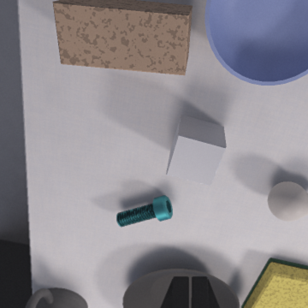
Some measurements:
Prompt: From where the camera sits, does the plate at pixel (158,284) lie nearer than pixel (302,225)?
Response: No

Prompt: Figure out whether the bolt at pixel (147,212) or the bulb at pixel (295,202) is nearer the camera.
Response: It's the bulb.

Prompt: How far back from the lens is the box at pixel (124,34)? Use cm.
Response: It's 19.3cm away.

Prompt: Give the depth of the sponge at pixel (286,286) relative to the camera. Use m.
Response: Its depth is about 0.337m.

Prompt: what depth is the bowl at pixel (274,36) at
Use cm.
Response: Its depth is about 22.8cm.

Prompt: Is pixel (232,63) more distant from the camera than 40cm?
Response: No

